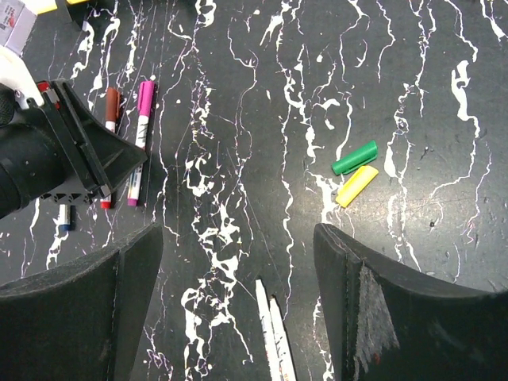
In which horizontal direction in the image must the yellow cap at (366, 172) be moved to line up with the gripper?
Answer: left
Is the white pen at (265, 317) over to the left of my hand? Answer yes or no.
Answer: no
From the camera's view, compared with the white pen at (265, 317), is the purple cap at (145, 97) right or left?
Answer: left
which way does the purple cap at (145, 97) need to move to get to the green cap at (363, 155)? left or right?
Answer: right
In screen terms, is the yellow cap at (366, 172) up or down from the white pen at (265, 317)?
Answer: up
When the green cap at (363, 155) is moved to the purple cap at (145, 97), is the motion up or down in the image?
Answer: up
